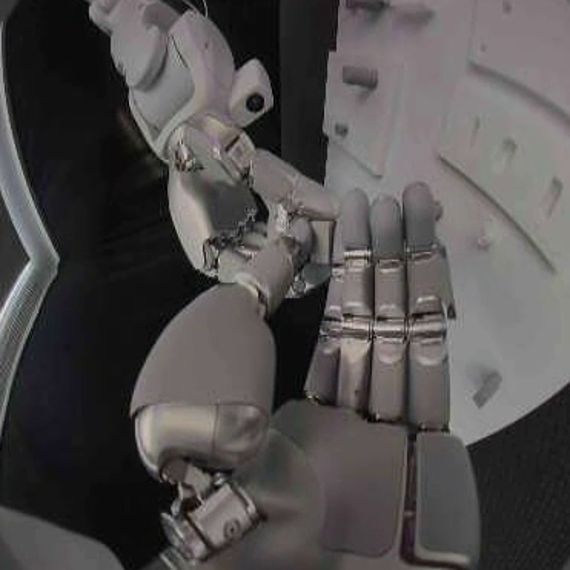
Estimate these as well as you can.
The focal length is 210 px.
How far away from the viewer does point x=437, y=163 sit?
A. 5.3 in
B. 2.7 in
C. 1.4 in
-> A.
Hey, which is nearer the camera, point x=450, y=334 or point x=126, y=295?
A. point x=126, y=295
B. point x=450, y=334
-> B.
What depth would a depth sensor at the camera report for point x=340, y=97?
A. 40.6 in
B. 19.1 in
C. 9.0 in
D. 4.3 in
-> C.
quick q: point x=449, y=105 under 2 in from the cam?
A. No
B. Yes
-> A.
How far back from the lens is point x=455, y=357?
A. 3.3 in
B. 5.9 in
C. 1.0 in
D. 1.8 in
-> B.
